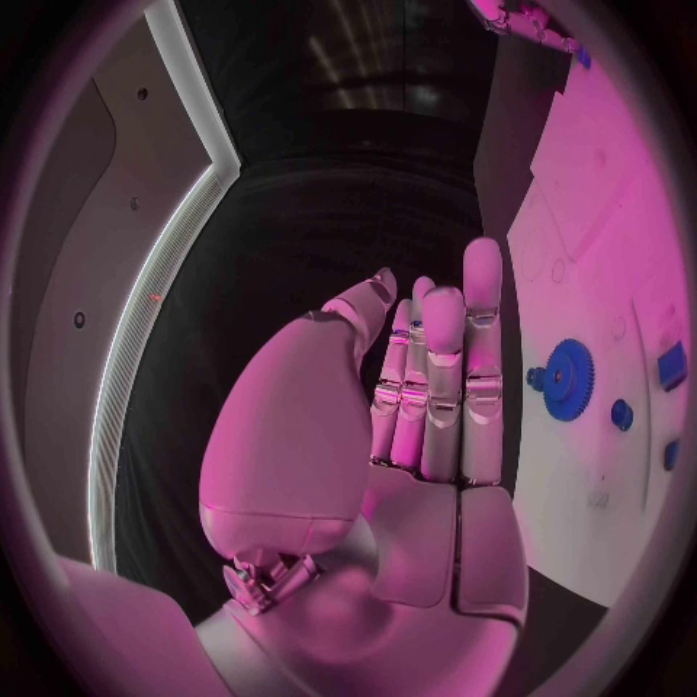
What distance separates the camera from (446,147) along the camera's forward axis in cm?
74.7

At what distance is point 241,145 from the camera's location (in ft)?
3.783

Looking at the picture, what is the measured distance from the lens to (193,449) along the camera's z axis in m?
0.581

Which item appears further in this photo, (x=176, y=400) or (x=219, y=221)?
(x=219, y=221)

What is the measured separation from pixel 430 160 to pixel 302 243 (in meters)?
0.779

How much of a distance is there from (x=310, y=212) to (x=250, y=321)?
1.658 ft

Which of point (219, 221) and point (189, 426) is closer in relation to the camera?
point (189, 426)

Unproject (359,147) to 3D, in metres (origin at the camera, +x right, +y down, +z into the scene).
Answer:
(0.047, -0.953, 0.933)

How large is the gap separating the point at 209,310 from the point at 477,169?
1183 mm

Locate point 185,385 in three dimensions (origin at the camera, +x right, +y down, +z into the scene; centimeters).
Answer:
(-73.9, 13.2, 68.3)

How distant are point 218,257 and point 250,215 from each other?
27.7cm

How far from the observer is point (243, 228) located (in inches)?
37.75

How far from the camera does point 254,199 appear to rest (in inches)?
40.84

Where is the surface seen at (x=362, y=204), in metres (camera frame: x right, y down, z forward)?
(0.050, -0.530, 0.808)

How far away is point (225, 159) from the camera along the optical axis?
1.160m

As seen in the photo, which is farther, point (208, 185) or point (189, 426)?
point (208, 185)

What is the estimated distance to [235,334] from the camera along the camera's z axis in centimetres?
72.0

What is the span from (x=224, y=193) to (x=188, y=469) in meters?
1.622

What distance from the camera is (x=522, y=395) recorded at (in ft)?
0.662

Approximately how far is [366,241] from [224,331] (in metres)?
0.667

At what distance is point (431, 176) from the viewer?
790 mm
